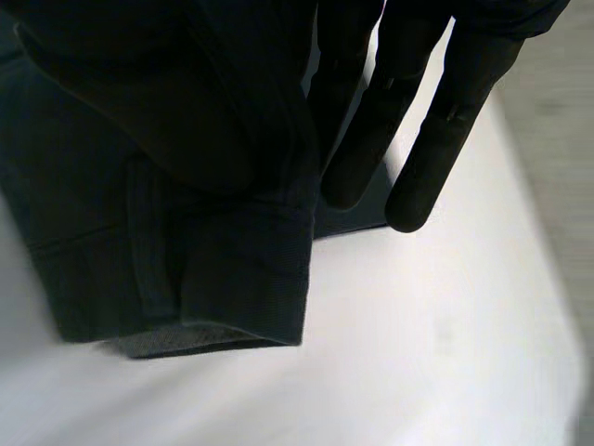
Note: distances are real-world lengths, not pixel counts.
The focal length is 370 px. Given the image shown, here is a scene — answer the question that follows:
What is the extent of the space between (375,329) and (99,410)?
0.205 meters

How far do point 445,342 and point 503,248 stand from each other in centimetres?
22.8

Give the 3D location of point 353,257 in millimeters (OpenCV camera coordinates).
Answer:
(49, 31, 303)

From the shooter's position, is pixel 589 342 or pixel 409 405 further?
pixel 589 342

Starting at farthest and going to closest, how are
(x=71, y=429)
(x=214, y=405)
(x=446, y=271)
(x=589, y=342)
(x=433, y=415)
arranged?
(x=589, y=342) > (x=446, y=271) > (x=433, y=415) > (x=214, y=405) > (x=71, y=429)

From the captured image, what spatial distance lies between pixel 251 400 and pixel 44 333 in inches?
4.65

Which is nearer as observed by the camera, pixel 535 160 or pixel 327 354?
pixel 327 354

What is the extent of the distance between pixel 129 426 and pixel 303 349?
0.374ft

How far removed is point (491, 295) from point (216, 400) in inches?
14.84

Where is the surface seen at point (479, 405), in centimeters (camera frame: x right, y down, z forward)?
(19.2, 19.1, 37.4)

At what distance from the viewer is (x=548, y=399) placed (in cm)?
49.1

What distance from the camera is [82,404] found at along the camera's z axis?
166mm

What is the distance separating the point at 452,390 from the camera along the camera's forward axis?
34.8cm

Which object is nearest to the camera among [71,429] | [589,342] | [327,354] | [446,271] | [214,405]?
[71,429]

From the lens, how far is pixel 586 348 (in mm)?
602

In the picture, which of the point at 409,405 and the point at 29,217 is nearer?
the point at 29,217

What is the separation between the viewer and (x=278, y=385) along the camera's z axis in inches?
9.11

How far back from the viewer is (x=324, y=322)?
0.267 metres

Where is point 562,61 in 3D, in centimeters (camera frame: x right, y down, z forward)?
(40.6, -23.8, 54.6)

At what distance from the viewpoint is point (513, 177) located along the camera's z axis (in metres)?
0.624

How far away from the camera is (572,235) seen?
583mm

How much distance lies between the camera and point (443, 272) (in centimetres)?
38.7

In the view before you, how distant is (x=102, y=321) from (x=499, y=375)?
43.2 cm
